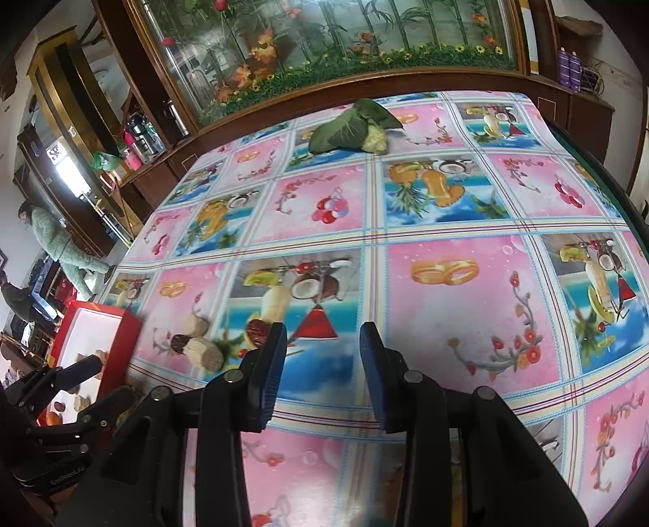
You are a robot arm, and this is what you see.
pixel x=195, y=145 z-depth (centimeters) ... 119.4
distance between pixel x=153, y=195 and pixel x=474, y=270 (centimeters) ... 180.3
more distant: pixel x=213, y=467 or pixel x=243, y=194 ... pixel x=243, y=194
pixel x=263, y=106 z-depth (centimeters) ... 100.5
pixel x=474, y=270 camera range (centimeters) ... 16.3
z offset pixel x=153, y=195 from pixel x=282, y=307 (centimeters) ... 116.5
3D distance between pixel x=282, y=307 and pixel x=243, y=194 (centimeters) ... 22.1
